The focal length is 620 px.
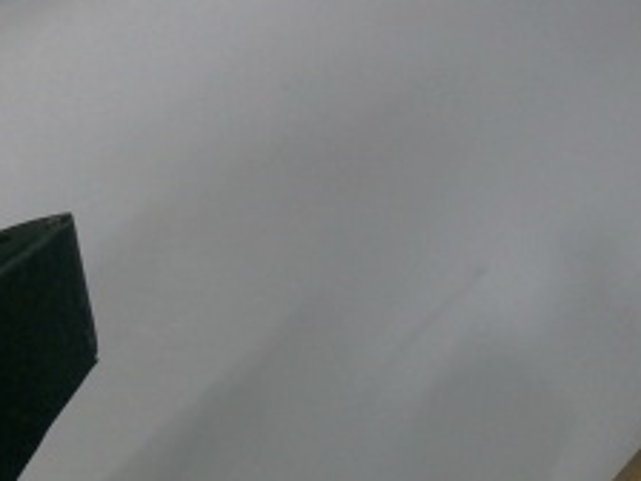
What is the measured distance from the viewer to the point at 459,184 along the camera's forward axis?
14.4 cm

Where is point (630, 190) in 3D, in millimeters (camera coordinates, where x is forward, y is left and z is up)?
(138, -71, 11)

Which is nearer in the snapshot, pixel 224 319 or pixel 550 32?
pixel 224 319

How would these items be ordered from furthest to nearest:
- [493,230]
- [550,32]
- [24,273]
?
[550,32] → [493,230] → [24,273]

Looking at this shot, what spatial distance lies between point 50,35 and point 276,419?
0.433 ft

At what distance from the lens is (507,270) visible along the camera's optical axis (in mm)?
132

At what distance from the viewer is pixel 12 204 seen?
0.156m

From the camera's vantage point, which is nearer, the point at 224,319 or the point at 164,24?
the point at 224,319

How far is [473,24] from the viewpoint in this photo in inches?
6.59

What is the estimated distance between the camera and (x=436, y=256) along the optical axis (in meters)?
0.136

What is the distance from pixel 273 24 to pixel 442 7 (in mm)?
47

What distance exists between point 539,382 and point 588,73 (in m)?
0.083

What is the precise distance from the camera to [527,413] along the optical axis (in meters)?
0.117

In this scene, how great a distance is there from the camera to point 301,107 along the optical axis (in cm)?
16.0

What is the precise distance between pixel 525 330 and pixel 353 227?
0.044 m

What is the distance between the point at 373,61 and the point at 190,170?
0.056 m

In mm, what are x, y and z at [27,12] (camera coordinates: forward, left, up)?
(190, 87, 68)

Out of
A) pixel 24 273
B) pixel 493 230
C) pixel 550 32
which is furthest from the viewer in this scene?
pixel 550 32

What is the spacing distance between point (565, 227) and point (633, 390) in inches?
1.48

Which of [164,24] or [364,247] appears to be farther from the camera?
[164,24]

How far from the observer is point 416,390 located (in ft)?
0.400

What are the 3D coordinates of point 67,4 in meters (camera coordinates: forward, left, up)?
(0.189, 0.075, 0.070)

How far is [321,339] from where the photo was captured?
0.425 feet
